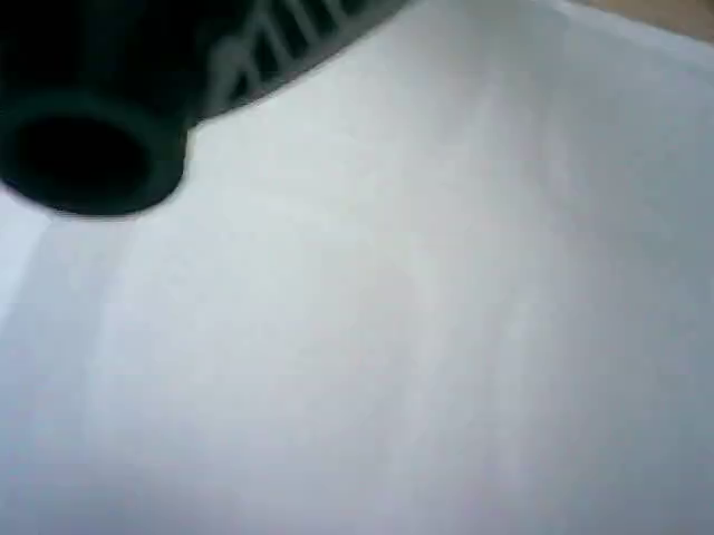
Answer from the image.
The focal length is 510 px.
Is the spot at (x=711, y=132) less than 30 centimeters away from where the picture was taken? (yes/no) yes
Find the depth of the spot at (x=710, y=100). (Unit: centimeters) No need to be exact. 18 centimeters
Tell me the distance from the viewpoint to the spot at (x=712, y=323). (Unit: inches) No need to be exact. 9 inches
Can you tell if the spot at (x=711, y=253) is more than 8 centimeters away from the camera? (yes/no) yes
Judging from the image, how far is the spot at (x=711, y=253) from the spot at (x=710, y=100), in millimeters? 62 millimeters
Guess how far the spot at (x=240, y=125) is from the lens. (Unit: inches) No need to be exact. 7 inches
